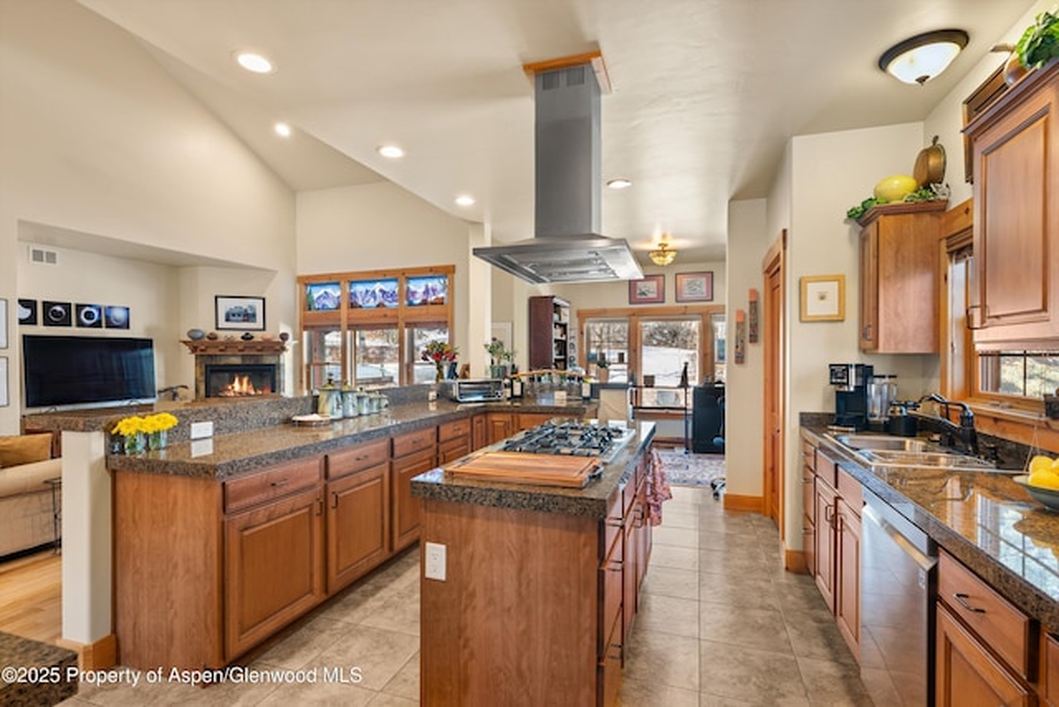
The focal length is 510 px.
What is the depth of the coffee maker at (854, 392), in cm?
288.1
